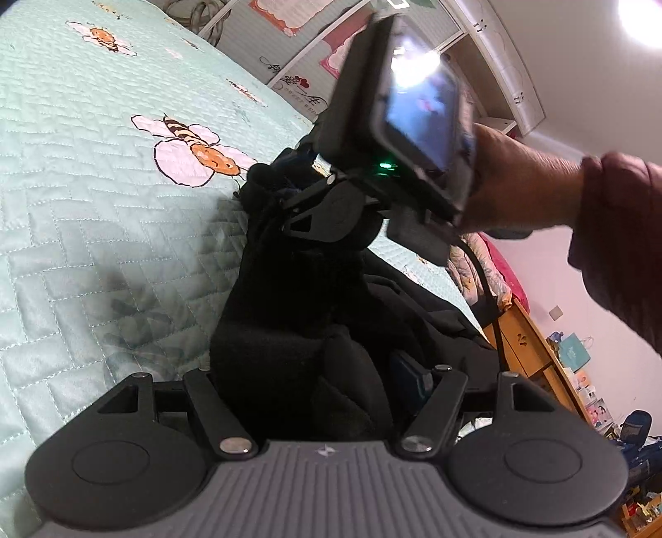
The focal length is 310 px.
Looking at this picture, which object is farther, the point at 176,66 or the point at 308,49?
the point at 308,49

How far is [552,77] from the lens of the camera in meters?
1.716

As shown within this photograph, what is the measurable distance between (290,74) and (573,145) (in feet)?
8.477

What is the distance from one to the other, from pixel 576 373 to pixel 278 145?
6.723 feet

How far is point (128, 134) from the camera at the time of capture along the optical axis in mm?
195

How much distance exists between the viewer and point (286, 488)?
0.163 feet

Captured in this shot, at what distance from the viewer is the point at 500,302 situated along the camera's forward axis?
150.3 centimetres

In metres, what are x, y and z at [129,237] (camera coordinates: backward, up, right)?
(-0.144, 0.024, -0.108)

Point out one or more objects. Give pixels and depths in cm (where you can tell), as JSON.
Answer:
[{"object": "white wardrobe", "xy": [492, 62], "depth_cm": 189.2}, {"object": "lit ceiling lamp", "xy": [641, 20]}, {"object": "bed", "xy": [83, 215], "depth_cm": 12.3}, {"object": "wooden cabinet", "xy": [533, 343], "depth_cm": 132.1}]

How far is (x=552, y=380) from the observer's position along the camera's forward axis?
1156 millimetres

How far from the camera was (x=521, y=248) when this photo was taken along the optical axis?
2.098 meters

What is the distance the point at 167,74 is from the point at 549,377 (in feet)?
5.829

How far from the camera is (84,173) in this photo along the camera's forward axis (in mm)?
137

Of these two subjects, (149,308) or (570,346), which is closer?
(149,308)

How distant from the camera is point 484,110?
8.663 ft

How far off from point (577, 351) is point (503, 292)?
2.474 ft

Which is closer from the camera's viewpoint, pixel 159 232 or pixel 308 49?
pixel 159 232

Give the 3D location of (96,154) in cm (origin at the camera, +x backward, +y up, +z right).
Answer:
(-15.3, 8.6, -15.7)
